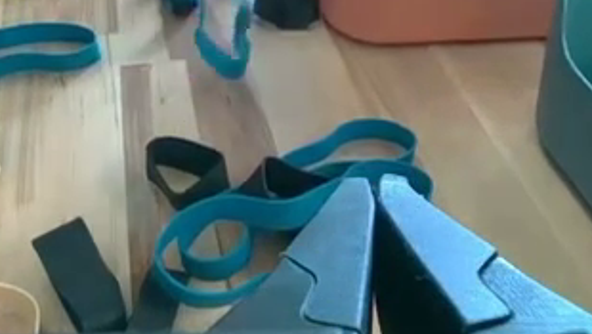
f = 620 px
Measured from the camera, the closer of the spot at pixel x=16, y=126 and the spot at pixel x=377, y=224 is the spot at pixel x=377, y=224.
Looking at the spot at pixel x=170, y=289 and the spot at pixel x=524, y=83, the one further back is the spot at pixel x=524, y=83.
For the spot at pixel x=293, y=56 versus the spot at pixel x=304, y=174, the deeper object is the spot at pixel x=293, y=56.
The spot at pixel x=291, y=14 appears at a camera distance of 0.453 m.
The actual distance between the spot at pixel x=16, y=126 and the spot at pixel x=524, y=83 is close to 0.333 m.
In the real scene, the spot at pixel x=304, y=174 and the spot at pixel x=377, y=224 are separated by 0.229 m, point to point.
